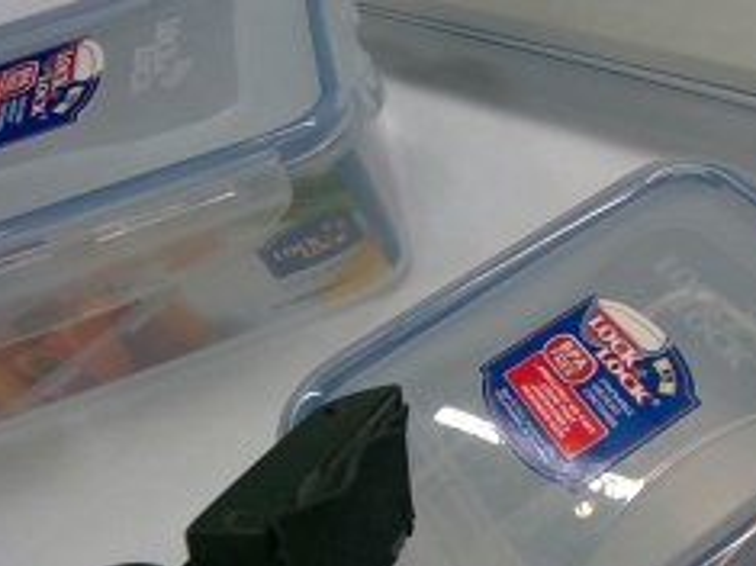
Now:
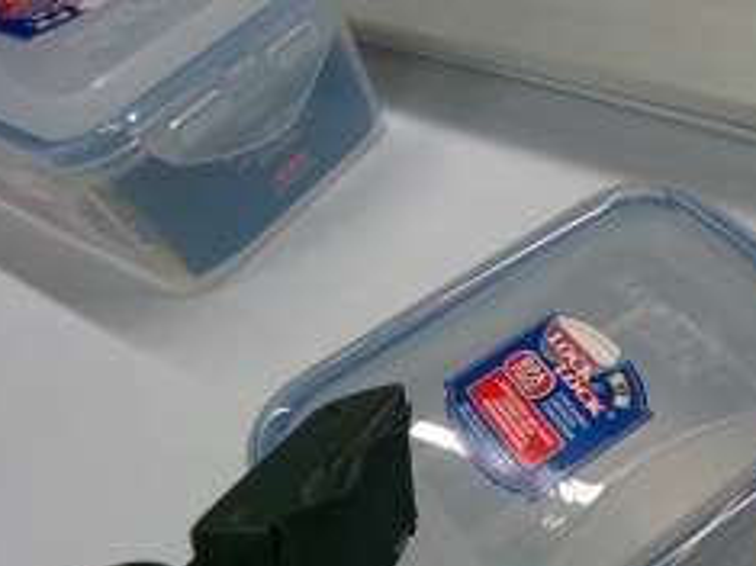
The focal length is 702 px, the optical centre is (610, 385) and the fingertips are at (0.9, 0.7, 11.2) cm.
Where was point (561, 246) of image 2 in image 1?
[599, 225]
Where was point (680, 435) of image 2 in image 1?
[729, 425]
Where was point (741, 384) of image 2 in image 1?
out of view
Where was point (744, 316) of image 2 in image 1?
out of view
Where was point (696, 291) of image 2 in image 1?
[744, 272]
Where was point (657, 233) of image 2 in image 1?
[701, 211]
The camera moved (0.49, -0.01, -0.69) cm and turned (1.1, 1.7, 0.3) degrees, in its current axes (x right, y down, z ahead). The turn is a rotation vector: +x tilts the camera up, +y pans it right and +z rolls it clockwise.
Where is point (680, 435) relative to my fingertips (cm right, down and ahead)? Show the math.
In image 1: (729, 425)
Lens distortion: small
Corrected for the turn = (729, 425) rotated by (-1.1, -1.7, -0.3) degrees = (708, 438)
Shift in x = 708 - 680 = 28 px
Pixels from centre = 708 - 610 = 98 px
Depth = (focal length * move right - pixels from centre * move ahead) / shift = (702 * 0.49 - 98 * (-0.69)) / 28 = (343.98 - (-67.62)) / 28 = 411.6 / 28 = 14.7 cm
Right of the camera = (x - centre x) * depth / focal length = (680 - 610) * 14.7 / 702 = 1.5 cm
Down from the camera = (y - centre y) * depth / focal length = (435 - 385) * 14.7 / 702 = 1.0 cm
From the fingertips = (right, down, depth) - fingertips = (1.5, 1.0, 14.7) - (0.9, 0.7, 11.2) = (0.6, 0.3, 3.5) cm
Is that point where the fingertips would close? no
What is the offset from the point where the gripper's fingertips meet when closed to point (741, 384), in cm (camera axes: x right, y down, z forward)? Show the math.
In image 1: out of view, so can't triangulate
Depth ≈ 14.7 cm
Right of the camera = (x - centre x) * depth / focal length = (741 - 610) * 14.7 / 702 = 2.7 cm
Down from the camera = (y - centre y) * depth / focal length = (384 - 385) * 14.7 / 702 = 0.0 cm
From the fingertips = (right, down, depth) - fingertips = (2.7, 0.0, 14.7) - (0.9, 0.7, 11.2) = (1.8, -0.7, 3.5) cm
Is that point where the fingertips would close? no
